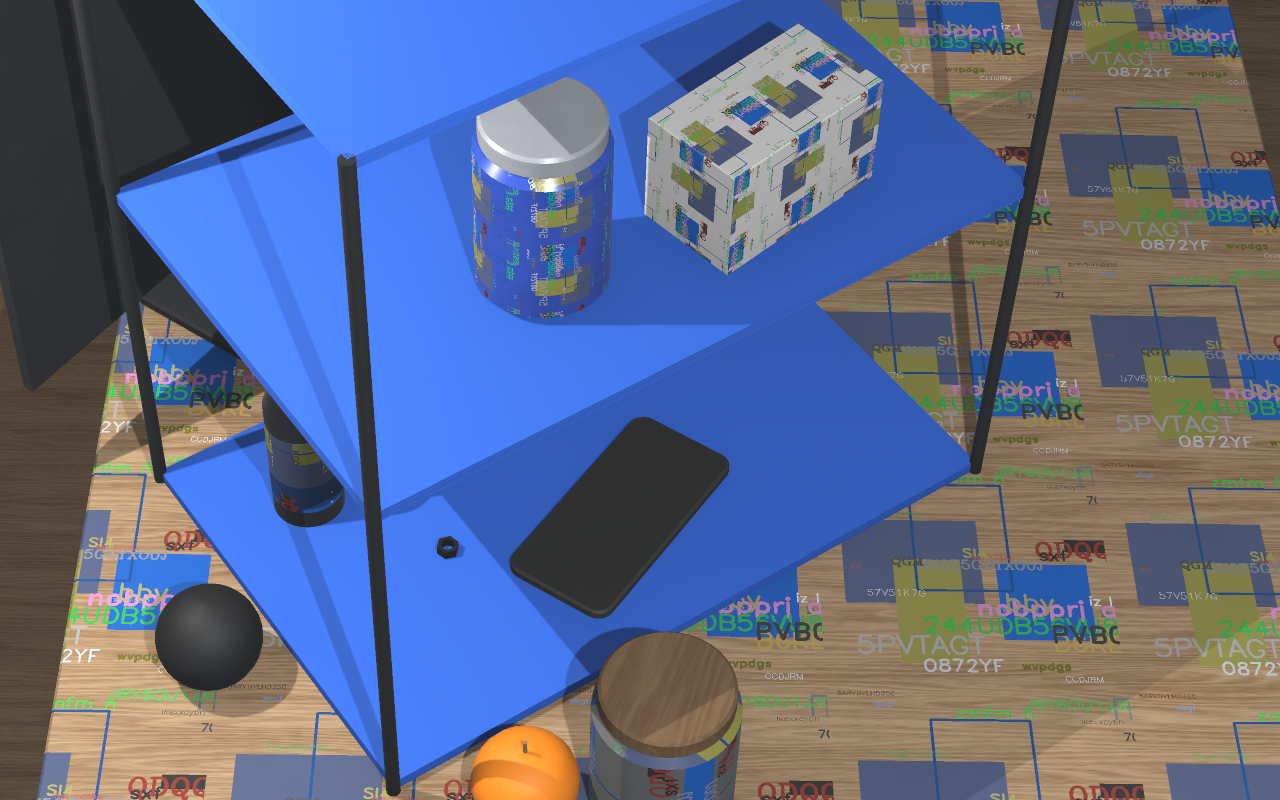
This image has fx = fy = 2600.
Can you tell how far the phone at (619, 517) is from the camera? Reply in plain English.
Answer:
1.72 metres from the camera.
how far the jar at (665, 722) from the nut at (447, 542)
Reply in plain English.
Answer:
It's about 0.27 metres.
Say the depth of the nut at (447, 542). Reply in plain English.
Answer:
1.70 metres from the camera.
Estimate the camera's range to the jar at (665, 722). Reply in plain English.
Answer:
I'd estimate 1.49 metres.
